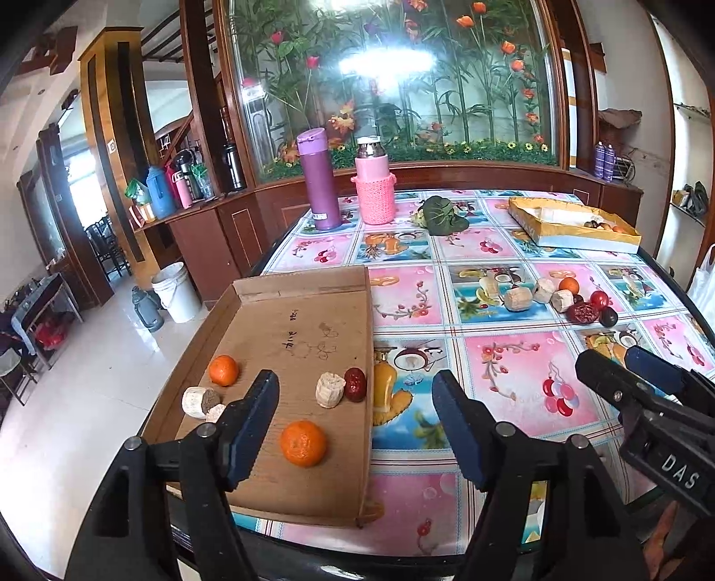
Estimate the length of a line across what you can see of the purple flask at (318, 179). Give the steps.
Actual size ≈ 5.8 cm
Edge pixels: (305, 182), (333, 177)
Apparent size = √((333 - 305)² + (182 - 177)²) = 28 px
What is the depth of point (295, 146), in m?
1.309
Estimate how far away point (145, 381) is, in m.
1.291
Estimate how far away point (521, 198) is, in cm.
52.3
